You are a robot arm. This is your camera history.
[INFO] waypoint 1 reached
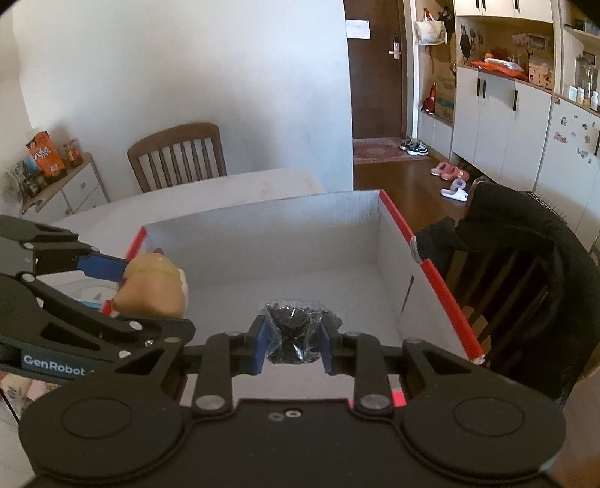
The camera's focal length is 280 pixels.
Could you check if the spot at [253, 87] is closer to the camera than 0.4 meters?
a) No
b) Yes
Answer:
a
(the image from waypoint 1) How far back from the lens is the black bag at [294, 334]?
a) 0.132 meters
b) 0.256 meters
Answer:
a
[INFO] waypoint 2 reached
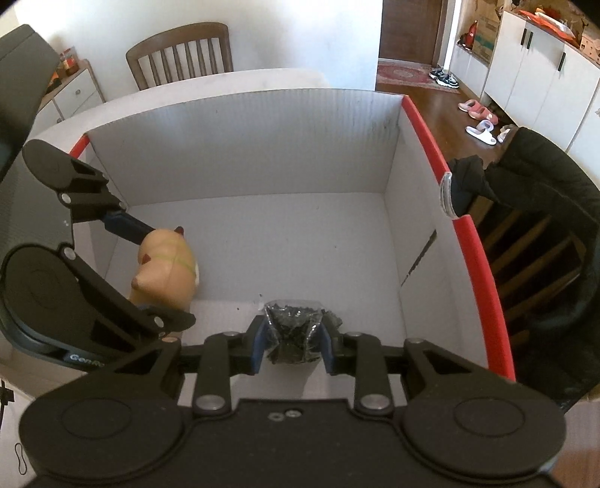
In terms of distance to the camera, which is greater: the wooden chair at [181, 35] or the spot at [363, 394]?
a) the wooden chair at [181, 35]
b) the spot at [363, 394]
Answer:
a
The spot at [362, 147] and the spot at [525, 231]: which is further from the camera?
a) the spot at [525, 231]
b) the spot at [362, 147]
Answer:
a
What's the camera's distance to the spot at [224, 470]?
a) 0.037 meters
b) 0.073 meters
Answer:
a
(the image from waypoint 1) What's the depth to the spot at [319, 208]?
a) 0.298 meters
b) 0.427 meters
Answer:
a
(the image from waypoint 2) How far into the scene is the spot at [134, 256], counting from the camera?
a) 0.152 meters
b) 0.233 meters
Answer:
b
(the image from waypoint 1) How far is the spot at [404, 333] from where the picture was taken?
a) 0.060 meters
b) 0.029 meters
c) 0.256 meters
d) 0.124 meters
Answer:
c
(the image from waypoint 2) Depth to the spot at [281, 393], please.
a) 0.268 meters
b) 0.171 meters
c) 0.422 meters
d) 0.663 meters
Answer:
b
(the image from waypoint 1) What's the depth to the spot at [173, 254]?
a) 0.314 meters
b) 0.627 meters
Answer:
a
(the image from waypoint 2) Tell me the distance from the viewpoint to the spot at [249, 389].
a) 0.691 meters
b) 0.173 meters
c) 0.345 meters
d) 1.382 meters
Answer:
b
